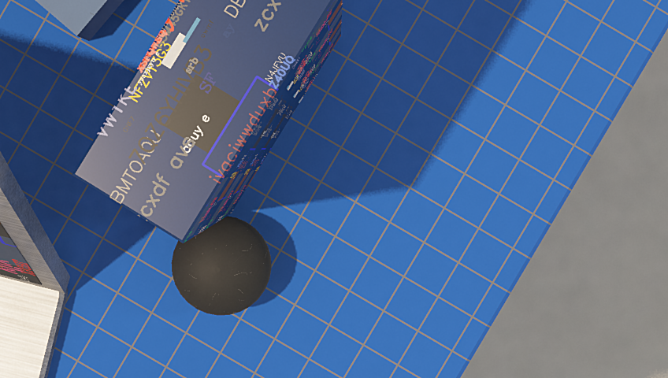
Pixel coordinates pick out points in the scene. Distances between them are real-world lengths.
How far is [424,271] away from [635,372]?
3.218ft

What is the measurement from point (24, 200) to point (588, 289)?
113.4 centimetres

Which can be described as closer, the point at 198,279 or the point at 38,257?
the point at 38,257

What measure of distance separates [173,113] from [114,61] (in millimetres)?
202

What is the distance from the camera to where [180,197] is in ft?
1.39

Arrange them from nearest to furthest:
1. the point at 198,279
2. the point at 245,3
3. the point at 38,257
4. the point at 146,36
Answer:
the point at 245,3, the point at 38,257, the point at 198,279, the point at 146,36

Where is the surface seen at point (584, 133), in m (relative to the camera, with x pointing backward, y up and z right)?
(-0.616, 0.025, 0.112)

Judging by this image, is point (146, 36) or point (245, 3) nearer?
point (245, 3)

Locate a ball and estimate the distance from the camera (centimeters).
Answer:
[222, 267], 57.5 centimeters

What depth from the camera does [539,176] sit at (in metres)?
0.62

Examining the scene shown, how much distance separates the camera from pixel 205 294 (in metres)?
0.58

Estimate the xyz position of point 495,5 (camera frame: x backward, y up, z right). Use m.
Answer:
(-0.615, 0.082, 0.072)

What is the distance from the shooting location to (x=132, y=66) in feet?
2.02

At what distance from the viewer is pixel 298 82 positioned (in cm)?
51.0

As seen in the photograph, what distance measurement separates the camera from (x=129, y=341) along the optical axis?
0.62 m

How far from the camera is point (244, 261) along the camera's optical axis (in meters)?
0.58

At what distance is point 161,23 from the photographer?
61.5 centimetres

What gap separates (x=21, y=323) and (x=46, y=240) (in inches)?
3.41
